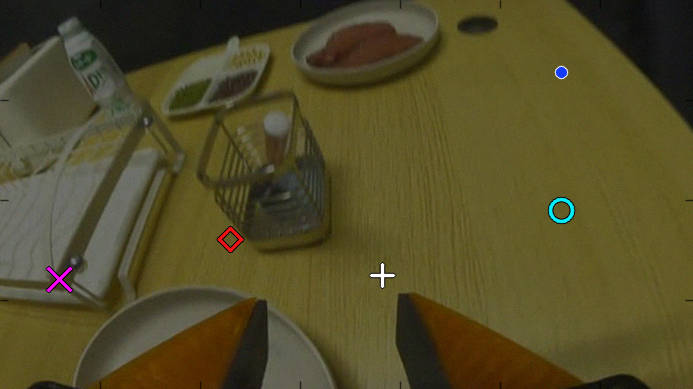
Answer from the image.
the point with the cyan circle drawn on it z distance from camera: 303 mm
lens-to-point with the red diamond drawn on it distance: 381 mm
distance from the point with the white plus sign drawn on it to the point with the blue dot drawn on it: 310 mm
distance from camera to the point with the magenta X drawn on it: 280 mm
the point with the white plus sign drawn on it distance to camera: 314 mm
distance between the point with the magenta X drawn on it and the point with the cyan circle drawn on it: 388 mm
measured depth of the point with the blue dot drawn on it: 409 mm
